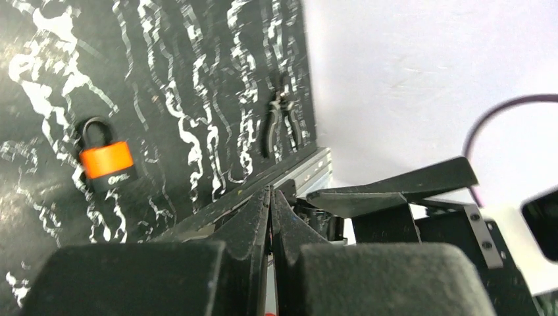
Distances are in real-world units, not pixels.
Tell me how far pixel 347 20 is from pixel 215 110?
0.380 m

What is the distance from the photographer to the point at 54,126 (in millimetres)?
256

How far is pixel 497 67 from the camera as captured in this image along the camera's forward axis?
49.2 cm

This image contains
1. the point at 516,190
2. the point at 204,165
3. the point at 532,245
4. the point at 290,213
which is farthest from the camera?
the point at 516,190

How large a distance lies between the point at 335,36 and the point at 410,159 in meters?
0.321

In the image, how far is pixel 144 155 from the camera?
33.0 centimetres

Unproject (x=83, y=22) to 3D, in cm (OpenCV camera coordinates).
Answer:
(-18.3, -13.4, 27.1)

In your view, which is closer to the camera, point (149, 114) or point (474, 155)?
point (149, 114)

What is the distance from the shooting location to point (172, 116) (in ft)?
1.175

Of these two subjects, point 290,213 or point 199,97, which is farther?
point 199,97

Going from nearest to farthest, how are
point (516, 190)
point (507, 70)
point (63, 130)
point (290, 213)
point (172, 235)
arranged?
1. point (290, 213)
2. point (63, 130)
3. point (172, 235)
4. point (507, 70)
5. point (516, 190)

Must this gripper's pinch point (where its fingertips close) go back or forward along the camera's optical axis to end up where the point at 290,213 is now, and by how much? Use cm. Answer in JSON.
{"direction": "back", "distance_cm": 4.4}

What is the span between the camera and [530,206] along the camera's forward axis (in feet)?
0.633

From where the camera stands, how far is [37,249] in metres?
0.251

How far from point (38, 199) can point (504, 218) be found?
1.239 ft

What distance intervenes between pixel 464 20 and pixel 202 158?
510 mm

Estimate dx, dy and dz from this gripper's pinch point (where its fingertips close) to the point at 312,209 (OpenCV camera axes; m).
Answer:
(0.062, 0.058, 0.293)

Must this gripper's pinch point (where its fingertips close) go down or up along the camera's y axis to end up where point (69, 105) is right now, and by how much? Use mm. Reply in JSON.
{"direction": "up", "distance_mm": 69}

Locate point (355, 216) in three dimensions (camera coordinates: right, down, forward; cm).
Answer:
(6.7, 4.6, 23.6)

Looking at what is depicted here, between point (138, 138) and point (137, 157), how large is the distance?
21mm

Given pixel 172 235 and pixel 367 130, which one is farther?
pixel 367 130

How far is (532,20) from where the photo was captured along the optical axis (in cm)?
45.1

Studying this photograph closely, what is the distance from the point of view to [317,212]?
1.445 feet

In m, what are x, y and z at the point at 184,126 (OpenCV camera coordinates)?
(-0.118, -0.045, 0.376)

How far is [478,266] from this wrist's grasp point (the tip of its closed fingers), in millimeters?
157

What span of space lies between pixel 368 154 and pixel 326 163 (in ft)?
0.366

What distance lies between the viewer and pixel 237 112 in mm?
461
